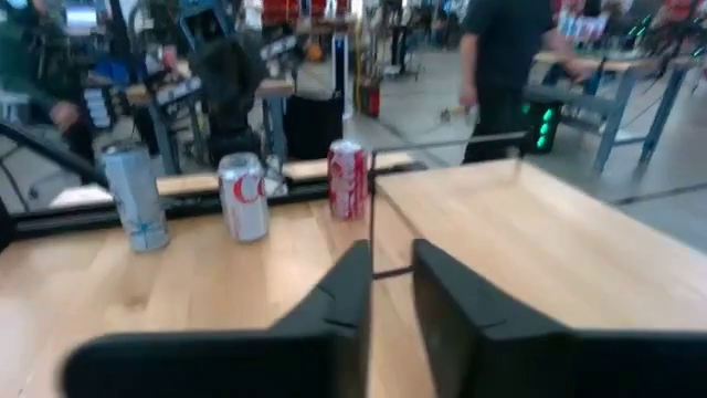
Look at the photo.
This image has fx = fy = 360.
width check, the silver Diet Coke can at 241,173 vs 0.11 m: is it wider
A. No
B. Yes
A
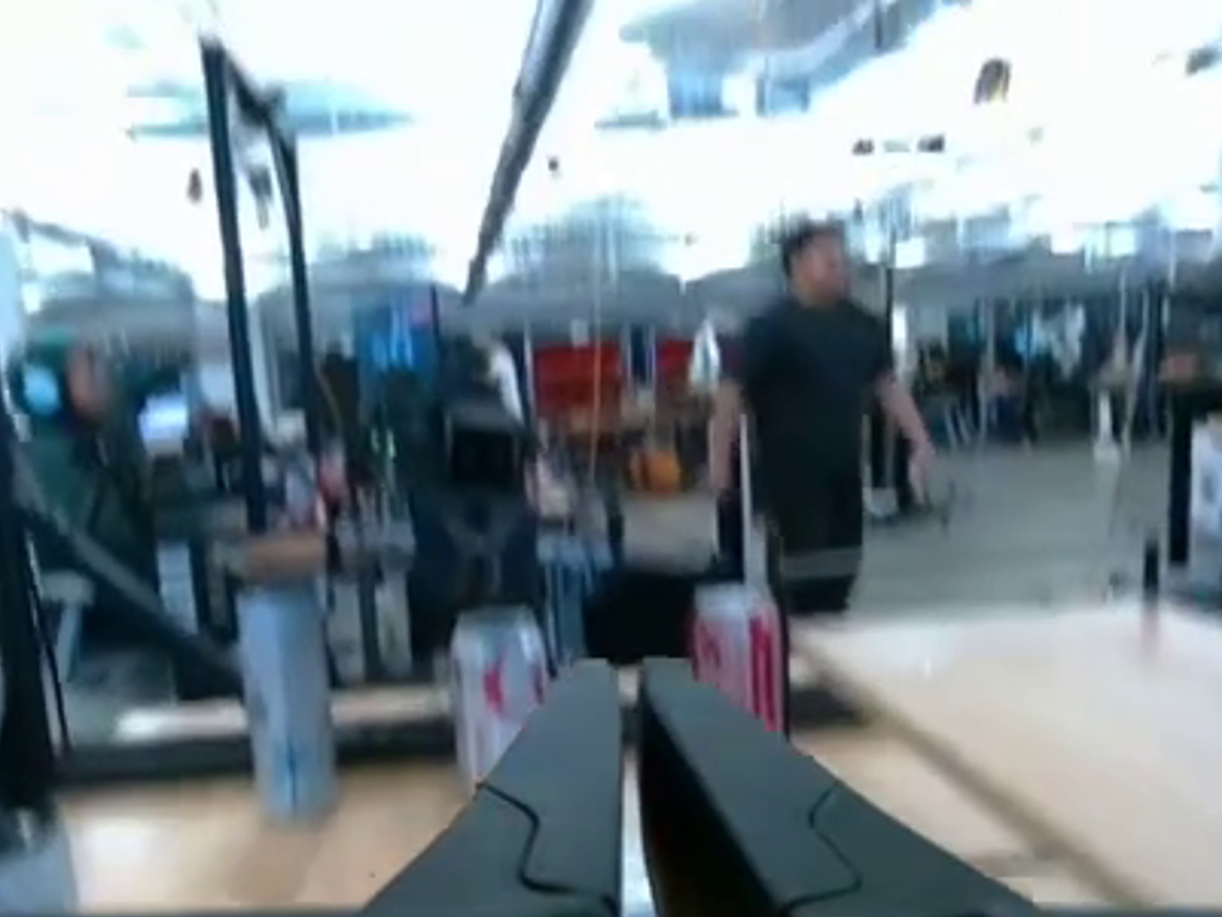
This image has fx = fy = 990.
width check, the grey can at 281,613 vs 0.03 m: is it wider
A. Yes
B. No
A
